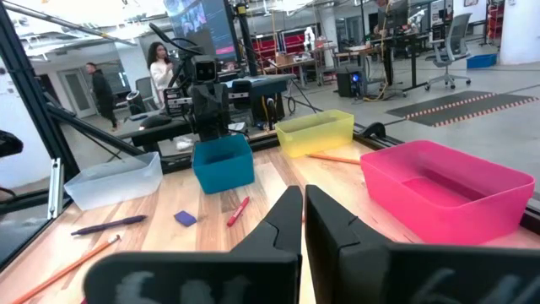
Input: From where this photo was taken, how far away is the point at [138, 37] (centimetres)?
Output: Roughly 383.0 centimetres.
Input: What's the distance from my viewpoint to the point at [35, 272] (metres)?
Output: Roughly 0.424 metres.
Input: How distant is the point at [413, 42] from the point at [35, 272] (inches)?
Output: Roughly 179.2 inches.
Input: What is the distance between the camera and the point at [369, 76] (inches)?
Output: Roughly 191.6 inches.
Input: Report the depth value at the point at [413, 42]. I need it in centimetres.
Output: Roughly 388.8 centimetres.
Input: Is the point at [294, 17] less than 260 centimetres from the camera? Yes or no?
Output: No.
